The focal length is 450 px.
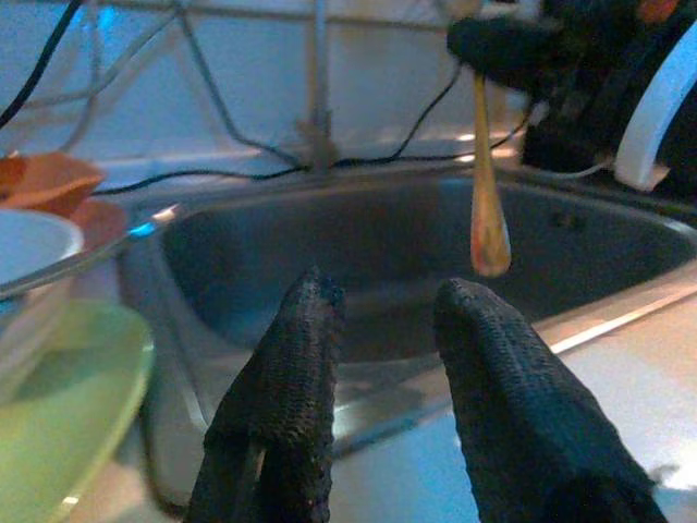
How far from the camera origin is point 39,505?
132mm

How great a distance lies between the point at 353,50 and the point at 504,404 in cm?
62.5

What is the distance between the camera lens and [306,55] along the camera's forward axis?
1.867 ft

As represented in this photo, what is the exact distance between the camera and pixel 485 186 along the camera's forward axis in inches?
8.05

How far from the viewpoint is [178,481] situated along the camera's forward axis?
0.151 m

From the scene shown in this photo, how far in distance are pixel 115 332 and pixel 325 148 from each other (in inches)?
15.63

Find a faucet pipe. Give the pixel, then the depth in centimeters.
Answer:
(318, 88), 56.3 centimeters

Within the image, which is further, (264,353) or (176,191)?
(176,191)

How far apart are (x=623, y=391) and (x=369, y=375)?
0.118 meters

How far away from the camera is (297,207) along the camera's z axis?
1.801 feet

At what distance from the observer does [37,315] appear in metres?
0.145

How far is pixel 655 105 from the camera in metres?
0.141

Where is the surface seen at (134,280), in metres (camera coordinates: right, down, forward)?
(-0.155, 0.012, 0.306)

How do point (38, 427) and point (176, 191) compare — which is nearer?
point (38, 427)

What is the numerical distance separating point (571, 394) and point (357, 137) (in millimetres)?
640

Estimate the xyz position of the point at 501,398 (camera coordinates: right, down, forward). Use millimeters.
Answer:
(21, 20, 65)

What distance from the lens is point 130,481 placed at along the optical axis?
0.151 m

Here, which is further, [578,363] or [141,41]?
[141,41]
